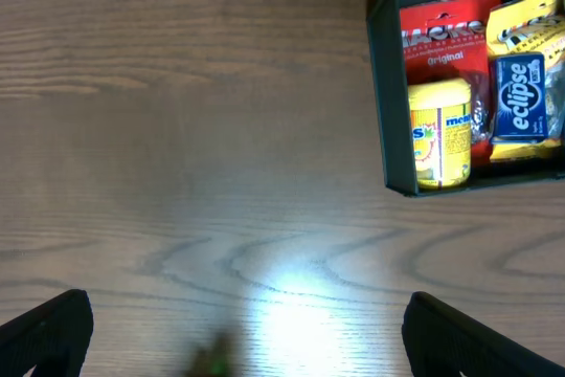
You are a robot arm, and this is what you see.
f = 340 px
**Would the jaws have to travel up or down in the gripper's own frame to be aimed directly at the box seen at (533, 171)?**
Down

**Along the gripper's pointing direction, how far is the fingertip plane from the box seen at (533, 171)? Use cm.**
22 centimetres

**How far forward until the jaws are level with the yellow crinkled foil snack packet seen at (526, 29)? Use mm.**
266 millimetres

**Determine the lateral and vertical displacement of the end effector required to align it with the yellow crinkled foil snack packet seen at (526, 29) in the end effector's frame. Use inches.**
Right 10 inches, then up 3 inches

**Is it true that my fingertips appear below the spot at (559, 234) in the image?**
Yes

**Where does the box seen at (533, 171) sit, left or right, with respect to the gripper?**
Right

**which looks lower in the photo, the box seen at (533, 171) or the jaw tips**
The jaw tips

